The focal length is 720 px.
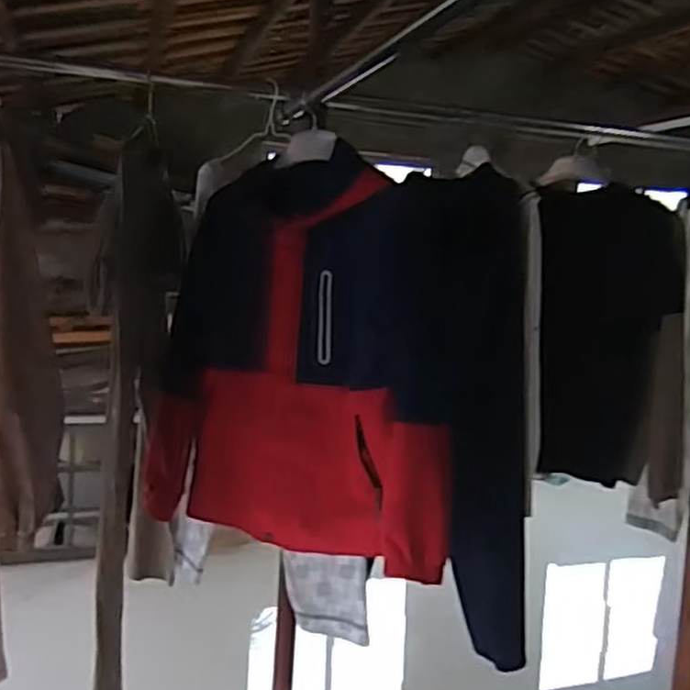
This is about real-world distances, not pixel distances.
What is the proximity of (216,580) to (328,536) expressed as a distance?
3.871 ft

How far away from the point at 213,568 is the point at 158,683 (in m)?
0.360

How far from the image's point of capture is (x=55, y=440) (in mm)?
1197

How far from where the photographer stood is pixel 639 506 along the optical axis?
2128mm

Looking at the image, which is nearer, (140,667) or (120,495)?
(120,495)

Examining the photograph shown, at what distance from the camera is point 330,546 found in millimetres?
1330

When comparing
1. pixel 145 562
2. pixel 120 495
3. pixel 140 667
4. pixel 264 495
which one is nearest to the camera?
pixel 120 495

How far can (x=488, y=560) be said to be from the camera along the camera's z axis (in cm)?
142.2

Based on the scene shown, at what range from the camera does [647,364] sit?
5.473 feet

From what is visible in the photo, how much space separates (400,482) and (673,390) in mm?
776

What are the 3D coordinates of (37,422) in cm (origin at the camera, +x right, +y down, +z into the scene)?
(-48.9, 12.2, 114.2)

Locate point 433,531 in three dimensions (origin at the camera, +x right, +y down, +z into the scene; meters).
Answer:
(0.145, 0.305, 1.187)

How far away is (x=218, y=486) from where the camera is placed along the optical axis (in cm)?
143.6

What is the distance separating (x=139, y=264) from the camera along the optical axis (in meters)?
1.436

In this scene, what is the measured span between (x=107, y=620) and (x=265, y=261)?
0.686 meters

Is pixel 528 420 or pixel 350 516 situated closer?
pixel 350 516

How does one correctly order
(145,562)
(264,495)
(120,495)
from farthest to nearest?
(145,562)
(264,495)
(120,495)

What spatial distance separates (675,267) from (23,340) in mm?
1373

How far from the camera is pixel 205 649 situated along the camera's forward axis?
2.258 m

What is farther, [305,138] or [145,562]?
[145,562]

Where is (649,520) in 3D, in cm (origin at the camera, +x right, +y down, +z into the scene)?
(88.5, 51.0, 210.9)

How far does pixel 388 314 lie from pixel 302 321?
16.9cm

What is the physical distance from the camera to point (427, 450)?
1193 mm
